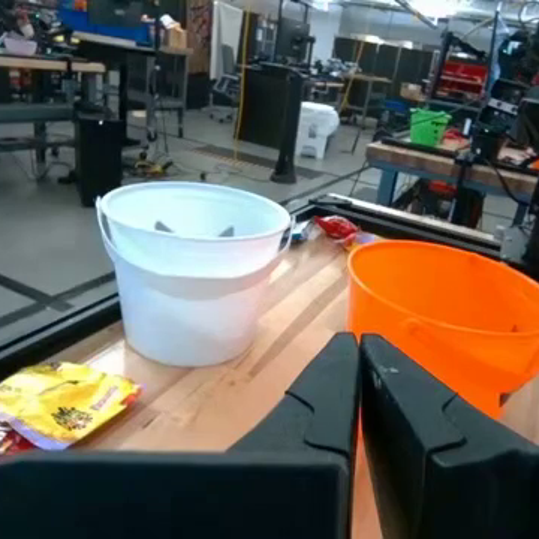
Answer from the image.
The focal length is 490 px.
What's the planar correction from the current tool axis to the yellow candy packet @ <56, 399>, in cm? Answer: Aligning the claw with the yellow candy packet @ <56, 399> in gripper coordinates takes 17.9 cm to the left and 12.6 cm down.
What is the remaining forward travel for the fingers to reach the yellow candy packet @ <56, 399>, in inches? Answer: Around 6.6 in forward.
